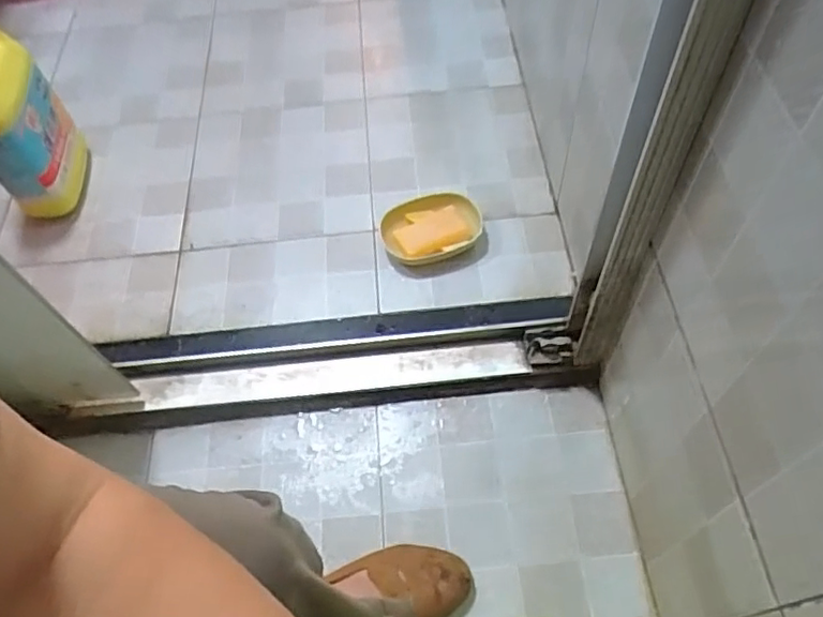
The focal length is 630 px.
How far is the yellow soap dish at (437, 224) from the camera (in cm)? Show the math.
Edge pixels: (384, 248), (480, 213)
Real size ≈ 15.4 cm
Size in pixels = √((480 - 384)² + (248 - 213)²) = 102 px
Depth = focal length × real size / size in pixels = 630 × 15.4 / 102 = 95.1 cm
